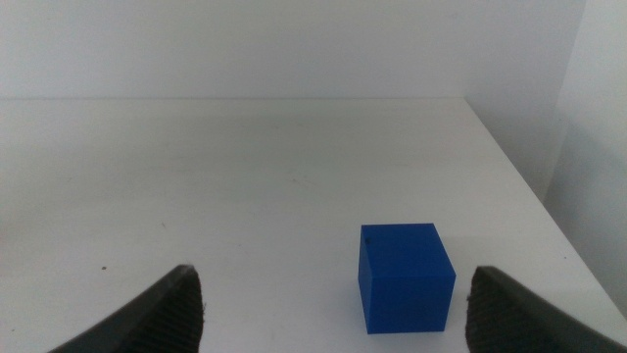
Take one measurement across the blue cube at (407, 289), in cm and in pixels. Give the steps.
Actual span ≈ 6.7 cm
Edges: (405, 224), (409, 331)
Span in pixels = √((409 − 405)² + (331 − 224)²) = 107 px
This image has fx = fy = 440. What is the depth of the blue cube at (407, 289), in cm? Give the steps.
Distance = focal length × actual span ÷ span in pixels = 440 × 6.7 ÷ 107 = 27.6 cm
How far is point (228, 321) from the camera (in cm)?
29.5
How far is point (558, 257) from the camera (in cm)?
34.1
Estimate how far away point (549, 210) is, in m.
0.684
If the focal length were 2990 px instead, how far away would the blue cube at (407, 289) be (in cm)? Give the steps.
Distance = focal length × actual span ÷ span in pixels = 2990 × 6.7 ÷ 107 = 187.2 cm
